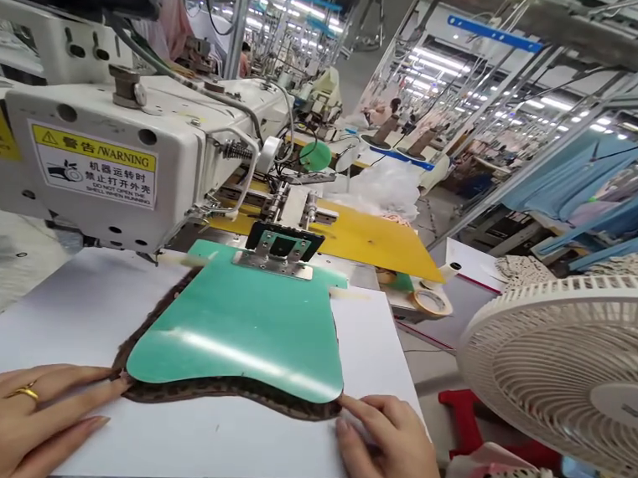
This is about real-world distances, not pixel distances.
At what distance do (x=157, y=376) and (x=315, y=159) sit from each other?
676 millimetres

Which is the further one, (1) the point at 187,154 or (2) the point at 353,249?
(2) the point at 353,249

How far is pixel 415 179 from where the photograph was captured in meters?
0.942

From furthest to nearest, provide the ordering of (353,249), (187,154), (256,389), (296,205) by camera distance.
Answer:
1. (353,249)
2. (296,205)
3. (256,389)
4. (187,154)

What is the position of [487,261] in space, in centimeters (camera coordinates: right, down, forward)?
(85.6, 15.3, 138.9)

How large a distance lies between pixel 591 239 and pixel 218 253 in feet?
7.630

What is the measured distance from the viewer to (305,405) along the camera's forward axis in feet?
0.847

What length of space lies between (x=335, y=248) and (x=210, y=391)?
0.389 m

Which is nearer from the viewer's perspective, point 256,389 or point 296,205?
point 256,389

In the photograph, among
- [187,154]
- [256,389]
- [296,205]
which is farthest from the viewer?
[296,205]

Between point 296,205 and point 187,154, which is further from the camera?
point 296,205

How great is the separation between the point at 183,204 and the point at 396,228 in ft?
2.175

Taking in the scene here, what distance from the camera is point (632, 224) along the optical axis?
1.706 metres

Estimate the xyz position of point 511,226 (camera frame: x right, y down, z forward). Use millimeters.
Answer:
(2565, -210, 3714)

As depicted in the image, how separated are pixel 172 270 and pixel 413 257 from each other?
53.6 centimetres

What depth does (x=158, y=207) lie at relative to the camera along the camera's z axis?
207 mm

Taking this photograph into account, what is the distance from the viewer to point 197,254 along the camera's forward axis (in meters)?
0.356

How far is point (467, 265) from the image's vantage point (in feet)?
4.156

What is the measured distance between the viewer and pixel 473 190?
16.857 ft

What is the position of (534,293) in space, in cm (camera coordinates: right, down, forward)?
(25.9, 8.9, 32.7)

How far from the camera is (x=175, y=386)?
0.752 feet

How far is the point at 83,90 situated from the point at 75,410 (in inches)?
12.07

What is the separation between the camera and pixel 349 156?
2.732ft
